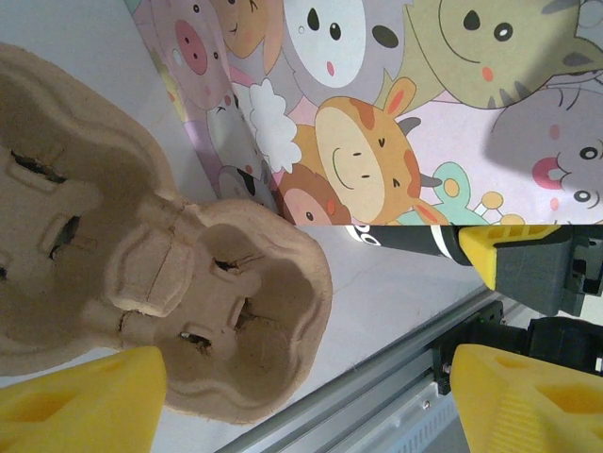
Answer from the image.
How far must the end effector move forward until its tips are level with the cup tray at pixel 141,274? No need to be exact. 6 centimetres
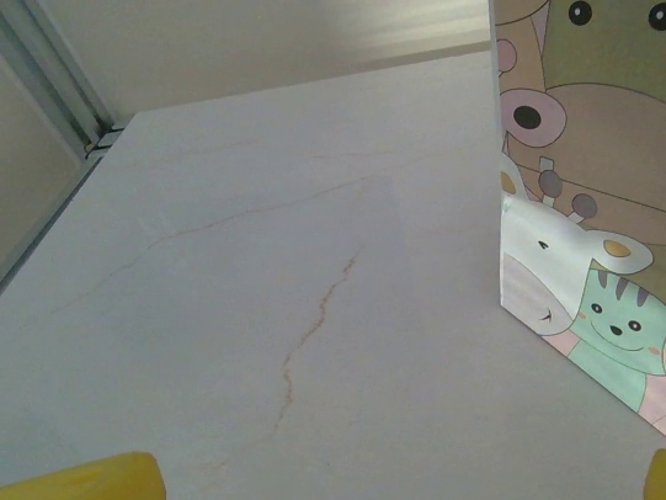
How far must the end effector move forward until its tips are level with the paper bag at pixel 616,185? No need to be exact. 6 centimetres
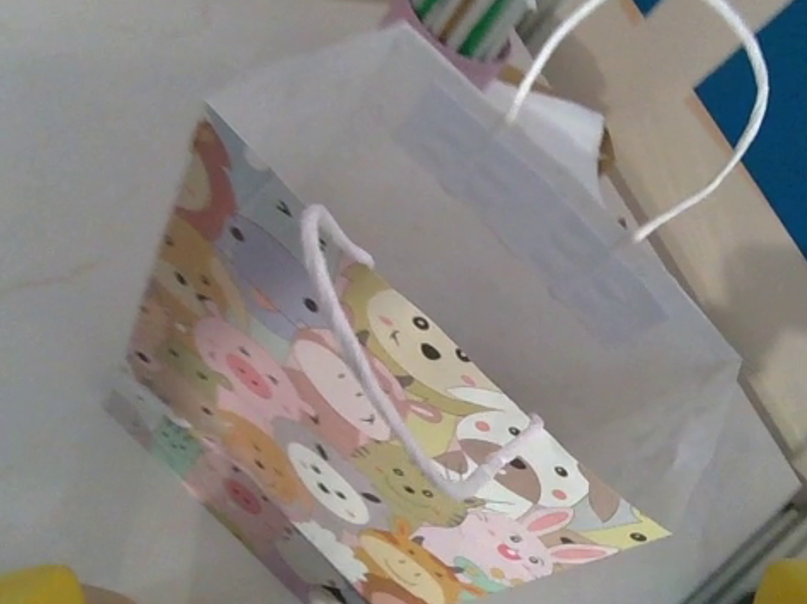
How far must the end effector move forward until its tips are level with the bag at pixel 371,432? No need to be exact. 16 centimetres
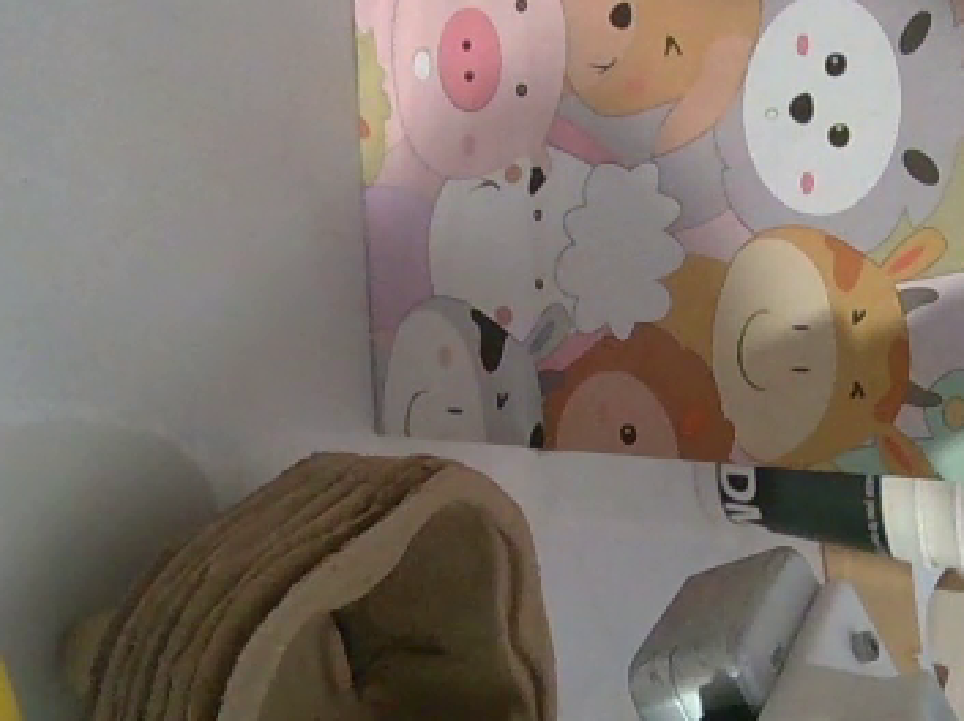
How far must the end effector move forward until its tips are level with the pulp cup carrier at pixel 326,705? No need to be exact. 12 centimetres
